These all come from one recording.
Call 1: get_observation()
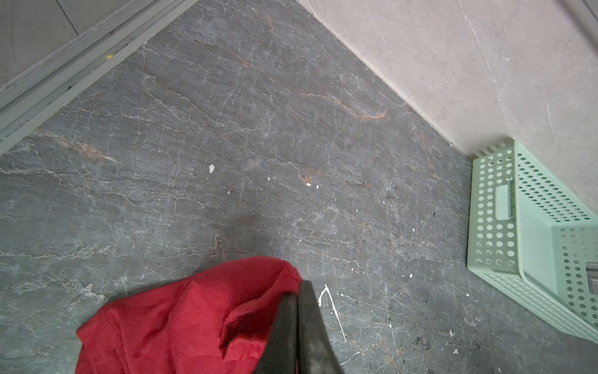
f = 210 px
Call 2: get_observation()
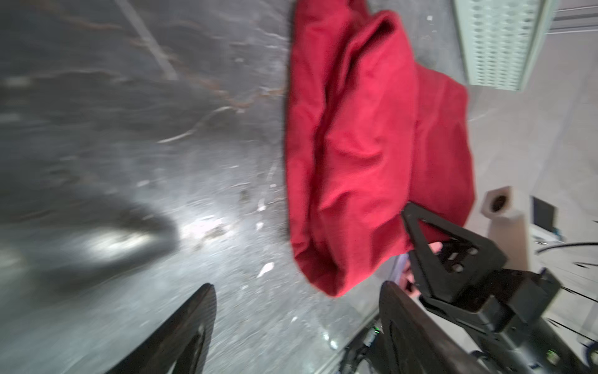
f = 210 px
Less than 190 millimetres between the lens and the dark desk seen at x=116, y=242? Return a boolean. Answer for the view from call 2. true
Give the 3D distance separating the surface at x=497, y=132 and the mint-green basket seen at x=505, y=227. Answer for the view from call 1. Going straight from the surface at x=497, y=132 to the mint-green basket seen at x=505, y=227 covers 189 millimetres.
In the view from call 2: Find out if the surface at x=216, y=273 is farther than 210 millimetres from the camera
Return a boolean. false
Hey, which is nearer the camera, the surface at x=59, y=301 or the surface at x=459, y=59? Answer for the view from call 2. Between the surface at x=59, y=301 and the surface at x=459, y=59, the one more in the foreground is the surface at x=59, y=301.
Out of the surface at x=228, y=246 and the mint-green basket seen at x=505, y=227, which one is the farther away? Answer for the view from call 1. Out of the surface at x=228, y=246 and the mint-green basket seen at x=505, y=227, the one further from the camera is the mint-green basket seen at x=505, y=227.
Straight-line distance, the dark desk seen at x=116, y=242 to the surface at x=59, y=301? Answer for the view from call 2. The actual distance between the dark desk seen at x=116, y=242 and the surface at x=59, y=301 is close to 25 millimetres.
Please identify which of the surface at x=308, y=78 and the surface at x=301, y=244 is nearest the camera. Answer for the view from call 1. Checking the surface at x=308, y=78 against the surface at x=301, y=244, the one with less depth is the surface at x=301, y=244.
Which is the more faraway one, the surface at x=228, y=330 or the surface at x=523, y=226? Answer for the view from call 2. Of the pair the surface at x=228, y=330 and the surface at x=523, y=226, the one farther out is the surface at x=523, y=226.
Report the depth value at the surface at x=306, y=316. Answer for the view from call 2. Along the camera's viewing axis, the surface at x=306, y=316 is 227 millimetres out.
